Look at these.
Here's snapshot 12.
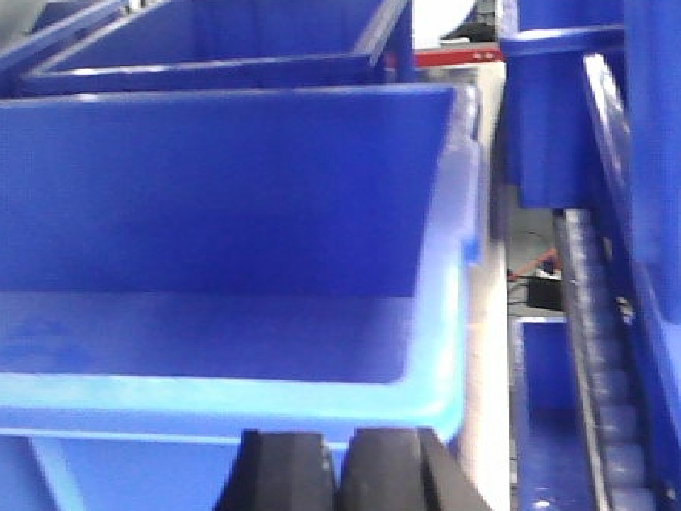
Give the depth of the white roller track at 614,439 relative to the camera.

Around 19 in.

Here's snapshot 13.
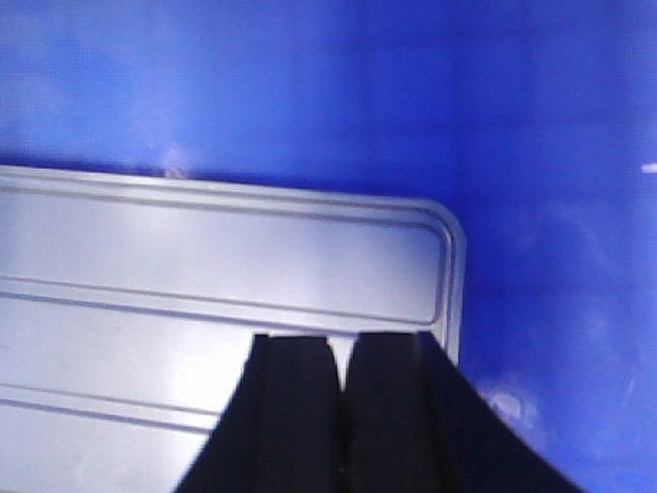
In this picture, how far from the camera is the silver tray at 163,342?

Depth: 12 in.

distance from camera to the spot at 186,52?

I'd estimate 12 in.

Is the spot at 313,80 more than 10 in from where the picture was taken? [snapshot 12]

yes

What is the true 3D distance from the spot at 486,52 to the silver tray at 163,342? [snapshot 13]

I get 7 in.

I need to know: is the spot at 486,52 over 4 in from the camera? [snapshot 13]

yes

